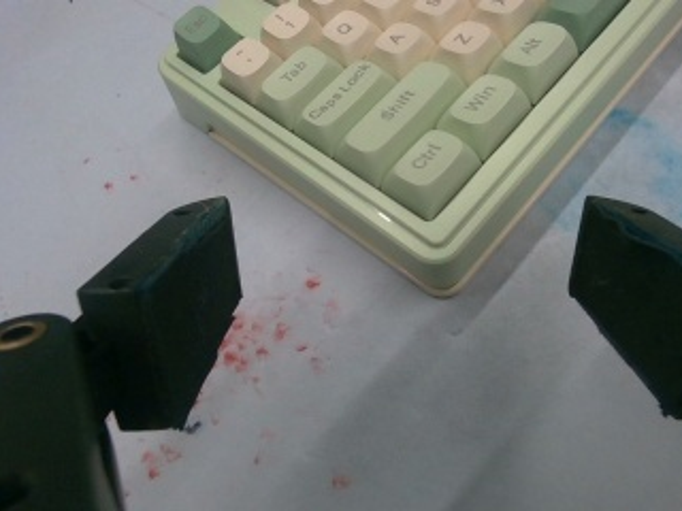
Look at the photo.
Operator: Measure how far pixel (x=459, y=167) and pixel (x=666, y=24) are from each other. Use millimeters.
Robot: 87 millimeters
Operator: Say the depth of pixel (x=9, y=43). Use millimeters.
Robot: 291 millimeters
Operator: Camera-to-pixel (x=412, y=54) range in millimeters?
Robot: 140 millimeters
